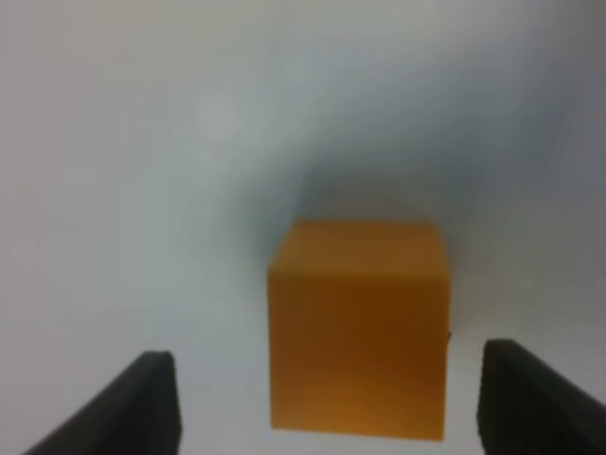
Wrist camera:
**How wide should I open the fingers to get around the orange cube at (358, 322)?**
About 37 millimetres

**Depth estimate for the orange cube at (358, 322), please.**
About 118 millimetres

